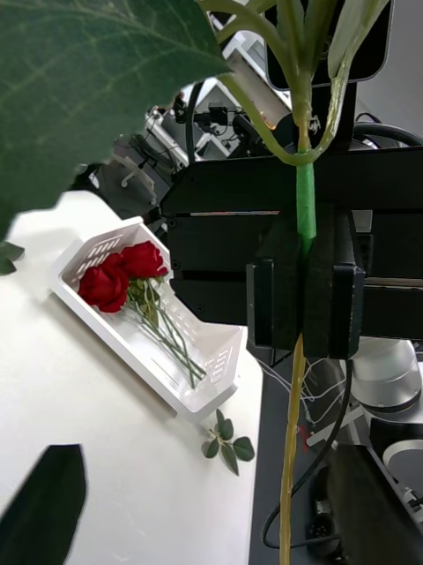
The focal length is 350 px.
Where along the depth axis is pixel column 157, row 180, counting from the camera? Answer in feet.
14.0 ft
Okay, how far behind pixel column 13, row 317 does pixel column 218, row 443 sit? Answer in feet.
0.5 ft
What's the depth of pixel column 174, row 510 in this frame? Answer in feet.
1.6 ft
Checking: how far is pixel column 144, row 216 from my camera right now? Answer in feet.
4.1 ft
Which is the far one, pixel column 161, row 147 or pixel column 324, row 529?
pixel column 161, row 147
